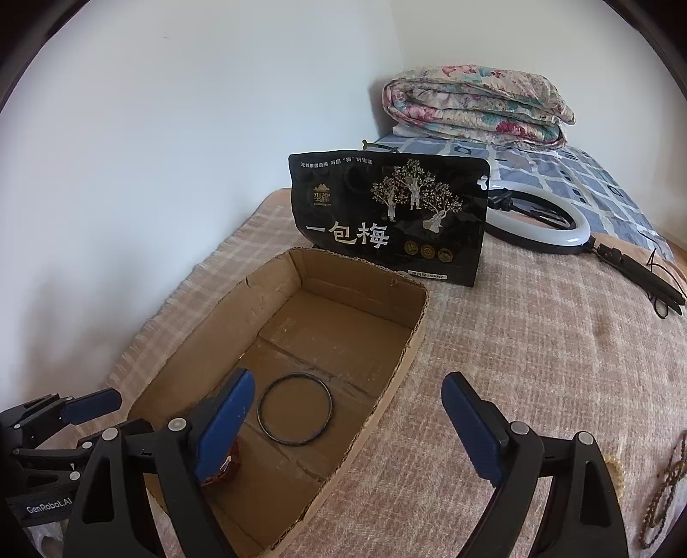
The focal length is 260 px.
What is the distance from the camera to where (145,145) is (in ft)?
0.846

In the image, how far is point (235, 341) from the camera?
25.2 cm

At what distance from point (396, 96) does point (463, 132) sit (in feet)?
0.914

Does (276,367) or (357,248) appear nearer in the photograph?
(276,367)

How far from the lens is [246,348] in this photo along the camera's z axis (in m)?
0.264

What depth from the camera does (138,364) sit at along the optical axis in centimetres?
27.4

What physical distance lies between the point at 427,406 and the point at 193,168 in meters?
0.471

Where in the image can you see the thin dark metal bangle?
(294, 410)

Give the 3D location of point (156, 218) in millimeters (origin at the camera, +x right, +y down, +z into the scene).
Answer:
(-294, -124, 319)

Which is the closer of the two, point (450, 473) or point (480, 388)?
point (450, 473)

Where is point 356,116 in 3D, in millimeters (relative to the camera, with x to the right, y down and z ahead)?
(37, -613, 742)

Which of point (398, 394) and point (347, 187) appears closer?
point (398, 394)

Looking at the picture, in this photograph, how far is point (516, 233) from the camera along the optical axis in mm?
301

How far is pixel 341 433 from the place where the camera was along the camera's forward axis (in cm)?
18.8

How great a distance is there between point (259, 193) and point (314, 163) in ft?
0.906

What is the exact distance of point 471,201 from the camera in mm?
218

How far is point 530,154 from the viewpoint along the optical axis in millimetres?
648

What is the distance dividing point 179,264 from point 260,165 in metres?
0.262
